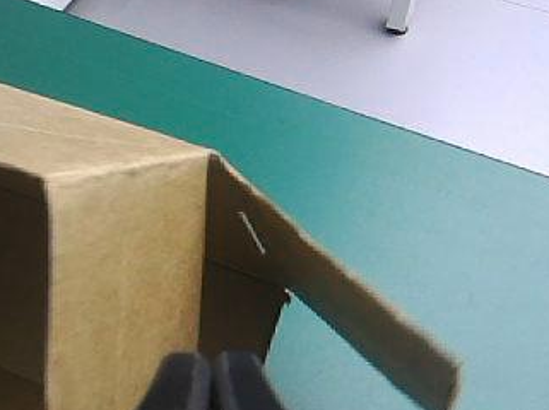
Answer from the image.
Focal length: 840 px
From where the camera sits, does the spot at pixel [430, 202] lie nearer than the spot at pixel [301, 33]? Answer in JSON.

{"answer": true}

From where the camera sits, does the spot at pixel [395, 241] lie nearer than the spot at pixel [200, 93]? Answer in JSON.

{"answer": true}

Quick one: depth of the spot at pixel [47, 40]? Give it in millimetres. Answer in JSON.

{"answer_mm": 712}

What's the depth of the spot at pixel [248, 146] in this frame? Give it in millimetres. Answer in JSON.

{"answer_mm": 645}

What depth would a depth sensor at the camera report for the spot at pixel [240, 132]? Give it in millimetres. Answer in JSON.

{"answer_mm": 655}

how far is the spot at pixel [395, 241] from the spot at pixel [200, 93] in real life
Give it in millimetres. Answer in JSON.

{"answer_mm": 206}

